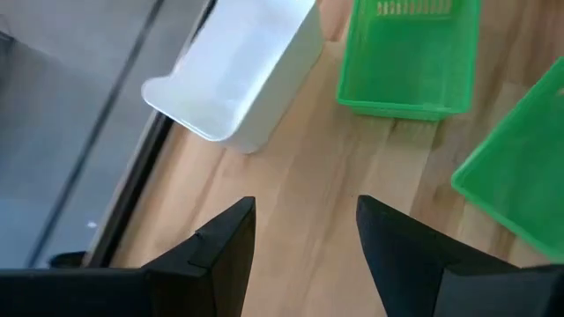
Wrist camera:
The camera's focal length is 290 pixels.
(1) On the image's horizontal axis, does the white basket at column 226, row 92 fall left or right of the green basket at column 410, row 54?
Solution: Left.
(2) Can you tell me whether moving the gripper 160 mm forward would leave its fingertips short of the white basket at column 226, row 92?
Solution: Yes.
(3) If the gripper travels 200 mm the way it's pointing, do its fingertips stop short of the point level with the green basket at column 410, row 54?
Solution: Yes.
